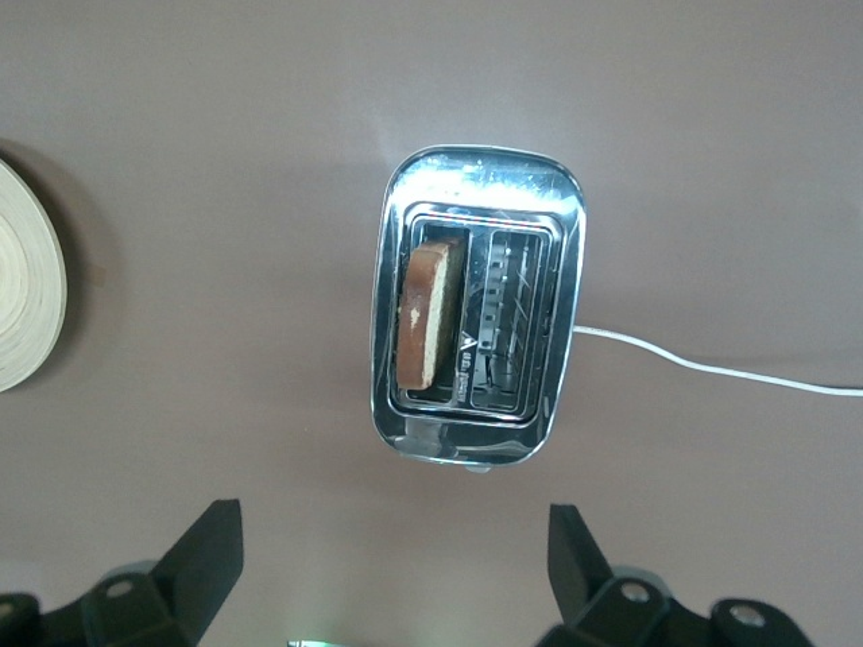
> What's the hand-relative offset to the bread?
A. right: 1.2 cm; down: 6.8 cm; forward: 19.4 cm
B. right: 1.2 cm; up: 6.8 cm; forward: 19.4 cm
B
